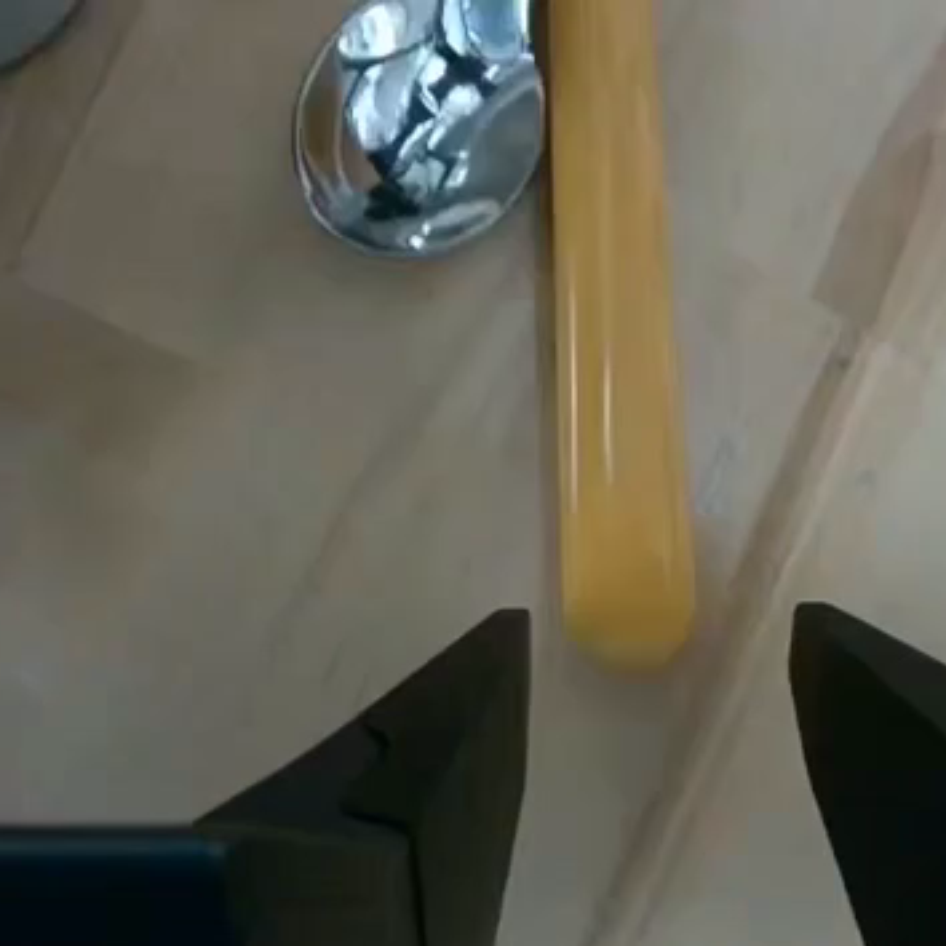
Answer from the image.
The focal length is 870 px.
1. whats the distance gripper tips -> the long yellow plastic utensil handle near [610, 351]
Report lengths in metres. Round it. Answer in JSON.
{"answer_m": 0.04}
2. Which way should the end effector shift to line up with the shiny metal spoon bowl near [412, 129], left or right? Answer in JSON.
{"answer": "left"}
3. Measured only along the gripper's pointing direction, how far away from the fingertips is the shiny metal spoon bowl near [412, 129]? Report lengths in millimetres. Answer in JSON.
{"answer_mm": 19}
